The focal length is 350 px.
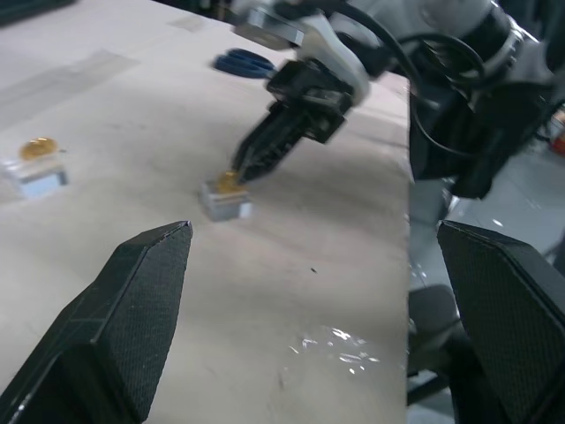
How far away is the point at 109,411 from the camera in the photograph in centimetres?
6.0

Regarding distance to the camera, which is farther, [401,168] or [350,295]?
[401,168]

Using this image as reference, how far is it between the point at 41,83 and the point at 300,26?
29.5 centimetres

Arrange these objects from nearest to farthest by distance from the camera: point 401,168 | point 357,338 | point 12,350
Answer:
point 12,350 → point 357,338 → point 401,168

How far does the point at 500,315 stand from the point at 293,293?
164mm

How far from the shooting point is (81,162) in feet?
0.91

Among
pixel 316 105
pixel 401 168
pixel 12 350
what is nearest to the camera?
pixel 12 350

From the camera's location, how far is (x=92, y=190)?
0.843 ft

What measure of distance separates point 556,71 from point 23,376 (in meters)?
0.41

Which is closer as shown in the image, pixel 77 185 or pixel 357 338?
pixel 357 338

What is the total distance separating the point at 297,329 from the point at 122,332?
0.16 metres

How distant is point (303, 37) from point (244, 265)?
0.523 ft

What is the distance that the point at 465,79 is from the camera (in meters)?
0.32

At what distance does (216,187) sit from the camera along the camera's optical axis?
0.27m

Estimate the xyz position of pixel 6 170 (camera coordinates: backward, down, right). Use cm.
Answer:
(-25.2, -3.0, -20.3)

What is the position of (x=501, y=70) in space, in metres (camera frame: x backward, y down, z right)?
(-0.305, -0.126, 0.194)

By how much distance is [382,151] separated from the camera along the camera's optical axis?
394 mm

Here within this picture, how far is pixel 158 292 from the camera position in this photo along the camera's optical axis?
0.251 feet

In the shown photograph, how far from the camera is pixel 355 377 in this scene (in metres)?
0.20

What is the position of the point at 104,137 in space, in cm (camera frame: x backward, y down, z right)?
(-30.8, -6.7, -15.9)

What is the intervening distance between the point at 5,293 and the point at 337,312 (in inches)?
7.57

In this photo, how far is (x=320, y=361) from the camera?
199 mm

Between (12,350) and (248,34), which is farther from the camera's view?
(248,34)
